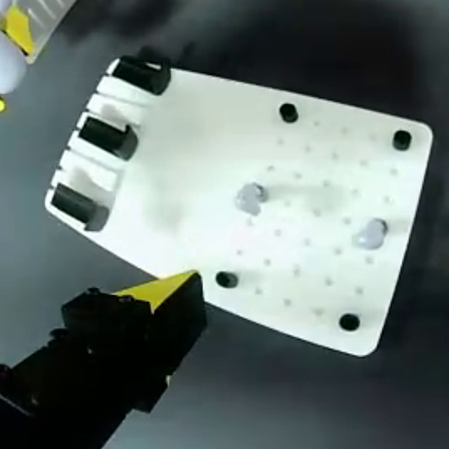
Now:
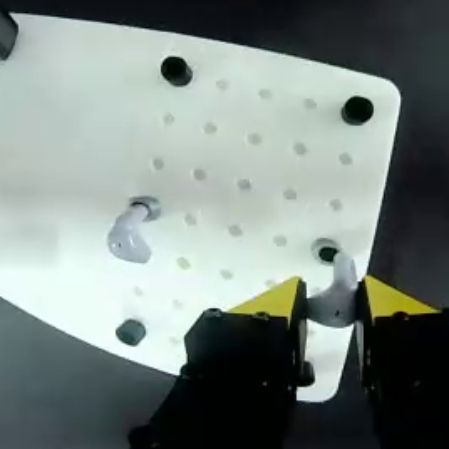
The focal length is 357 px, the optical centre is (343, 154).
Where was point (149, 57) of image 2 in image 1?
[271, 104]
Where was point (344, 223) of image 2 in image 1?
[391, 211]
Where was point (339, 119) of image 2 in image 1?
[391, 147]
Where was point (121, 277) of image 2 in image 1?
[228, 241]
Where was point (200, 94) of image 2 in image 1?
[302, 128]
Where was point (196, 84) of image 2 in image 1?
[301, 122]
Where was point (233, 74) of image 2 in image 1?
[325, 118]
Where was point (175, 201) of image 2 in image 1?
[278, 192]
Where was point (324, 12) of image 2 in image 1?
[383, 82]
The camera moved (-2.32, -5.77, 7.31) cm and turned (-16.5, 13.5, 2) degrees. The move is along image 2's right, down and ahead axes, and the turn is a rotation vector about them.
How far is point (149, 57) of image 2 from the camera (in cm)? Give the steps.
Match in image 1: (271, 104)
Lens distortion: too large to triangulate
Depth by eye ≈ 14.2 cm
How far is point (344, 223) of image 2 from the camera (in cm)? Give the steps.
Match in image 1: (391, 211)
Lens distortion: small
With the camera's turn undone = (391, 211) rotated by (16.5, -13.5, -2) degrees = (306, 107)
Shift in y = 107 - 223 = -116 px
Pixels from centre = 107 - 154 = -47 px
Depth = (focal length × move down - pixels from centre × move ahead) / shift = (357 × (-5.77) - (-47) × 7.31) / (-116) = (-2059.89 - (-343.57)) / (-116) = -1716.32 / (-116) = 14.8 cm
